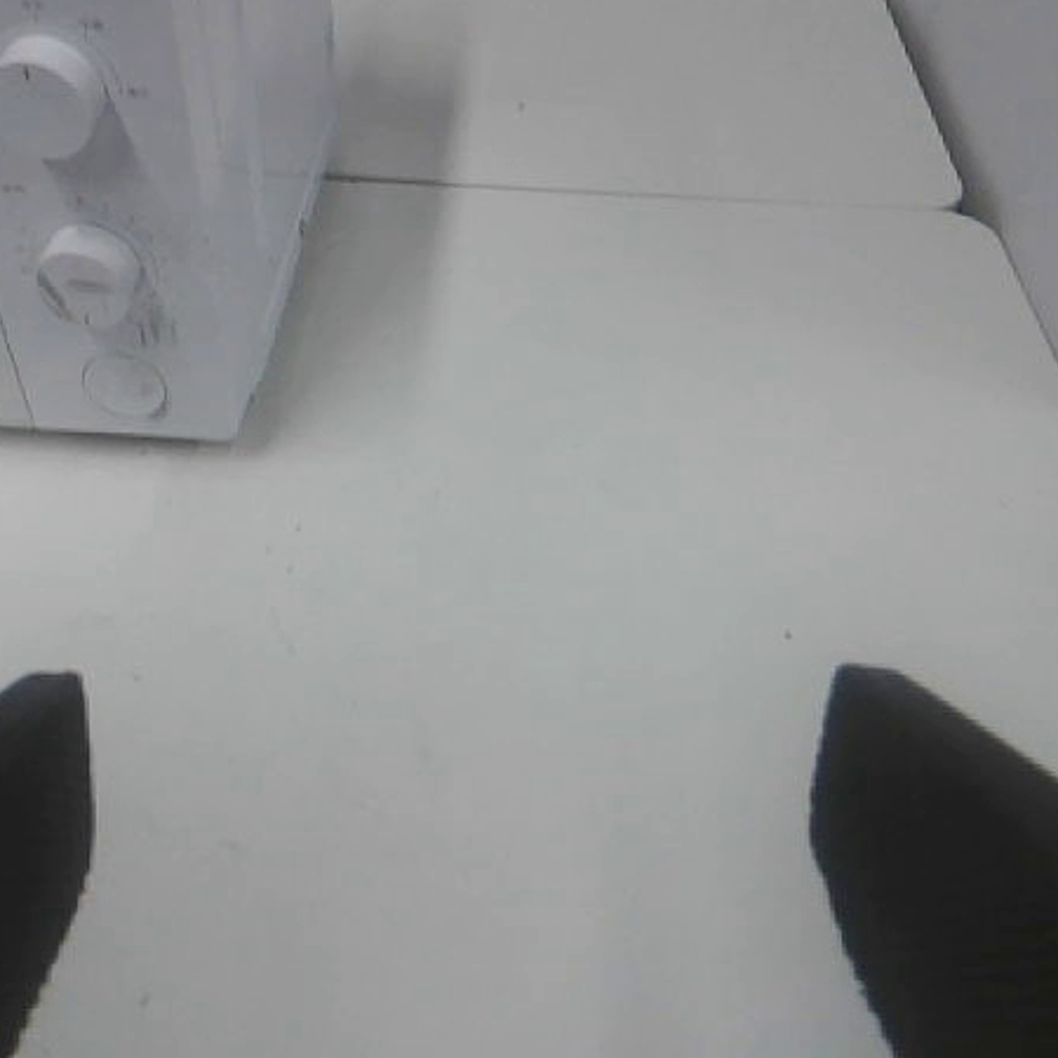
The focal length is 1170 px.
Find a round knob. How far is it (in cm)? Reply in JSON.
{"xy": [48, 95], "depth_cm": 39.6}
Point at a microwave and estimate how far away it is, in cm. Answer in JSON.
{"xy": [12, 163], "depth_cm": 43.5}
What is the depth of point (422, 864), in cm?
40.7
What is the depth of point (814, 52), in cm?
85.2
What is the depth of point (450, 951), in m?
0.386
